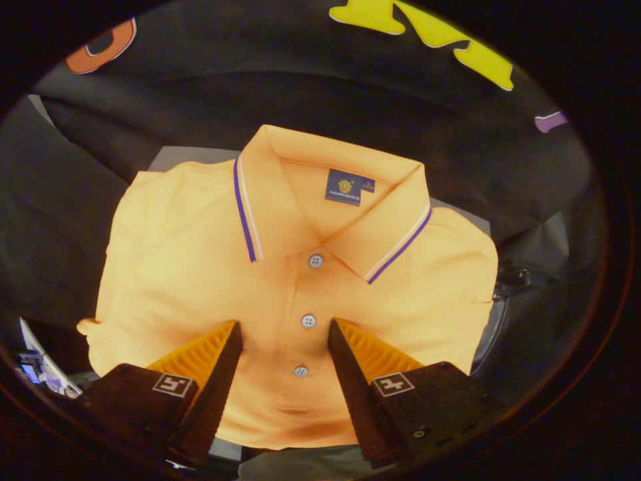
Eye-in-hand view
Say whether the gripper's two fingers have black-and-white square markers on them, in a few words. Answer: Yes, one on each finger
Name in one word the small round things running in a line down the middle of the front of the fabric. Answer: Buttons
For this image, determine the depth of the folded orange polo shirt at pixel (175,267). Use a full sentence. Answer: Seen from the camera, the folded orange polo shirt at pixel (175,267) lies at a depth of 11.9 cm.
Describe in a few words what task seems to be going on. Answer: Folding or handling a shirt
